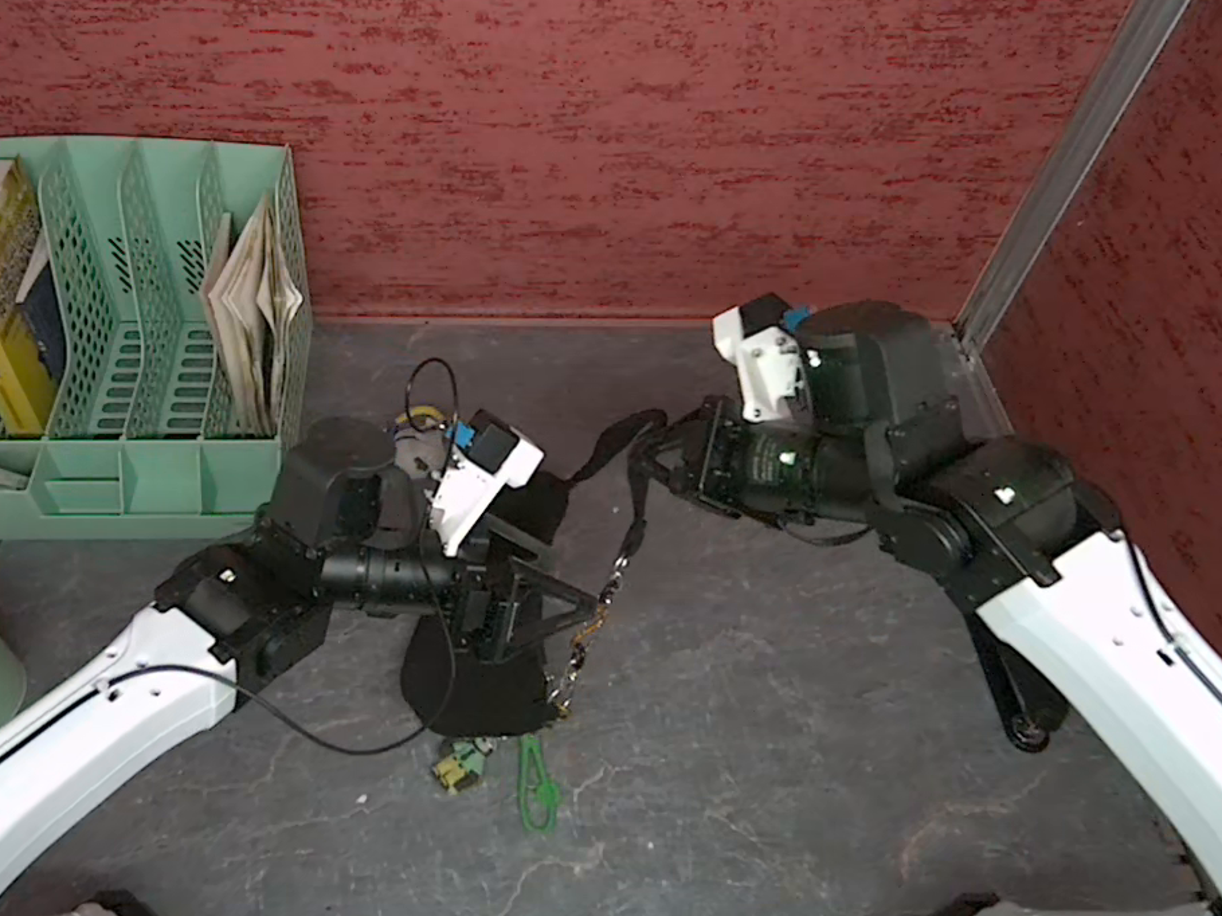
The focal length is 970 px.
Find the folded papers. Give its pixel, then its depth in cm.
(254, 296), 93.9 cm
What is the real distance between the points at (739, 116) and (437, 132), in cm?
32.3
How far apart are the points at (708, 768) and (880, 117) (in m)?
0.698
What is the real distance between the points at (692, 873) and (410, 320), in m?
0.725
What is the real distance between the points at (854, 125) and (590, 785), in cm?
73.5
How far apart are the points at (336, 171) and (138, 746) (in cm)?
73.7
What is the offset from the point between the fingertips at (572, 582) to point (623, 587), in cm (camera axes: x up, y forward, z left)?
-1.1, 4.0, -4.3
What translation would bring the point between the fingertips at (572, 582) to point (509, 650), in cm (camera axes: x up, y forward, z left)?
-3.3, -6.5, 4.8
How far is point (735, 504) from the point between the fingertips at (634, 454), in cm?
10.3
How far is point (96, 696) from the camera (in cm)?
49.1
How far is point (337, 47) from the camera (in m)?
0.972
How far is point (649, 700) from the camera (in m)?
0.925
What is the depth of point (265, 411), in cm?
106.3
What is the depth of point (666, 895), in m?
0.816
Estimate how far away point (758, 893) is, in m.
0.818
